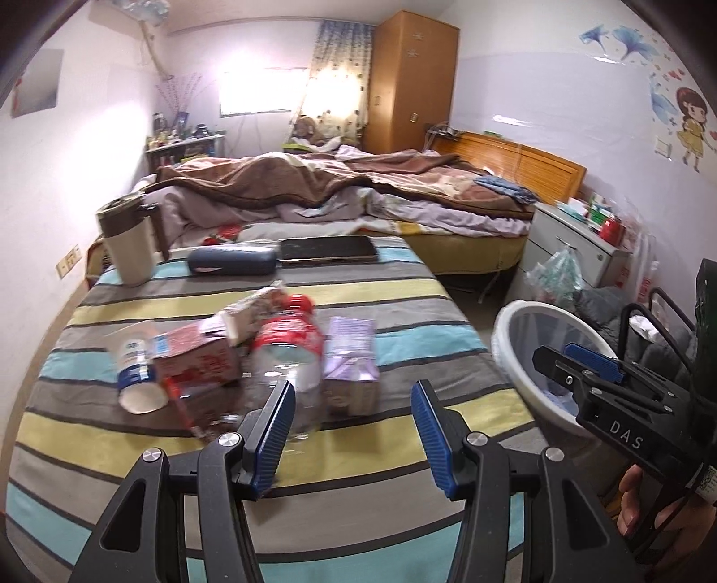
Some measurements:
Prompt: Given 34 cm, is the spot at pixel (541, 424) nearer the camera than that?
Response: Yes.

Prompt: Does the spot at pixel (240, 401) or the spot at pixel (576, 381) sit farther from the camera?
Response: The spot at pixel (240, 401).

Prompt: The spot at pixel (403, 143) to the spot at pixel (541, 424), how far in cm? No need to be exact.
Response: 232 cm.

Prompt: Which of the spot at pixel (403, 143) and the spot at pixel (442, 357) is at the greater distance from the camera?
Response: The spot at pixel (403, 143).

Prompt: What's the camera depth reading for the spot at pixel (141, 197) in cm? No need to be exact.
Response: 29 cm.

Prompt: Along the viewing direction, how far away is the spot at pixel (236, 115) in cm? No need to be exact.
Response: 202 cm.

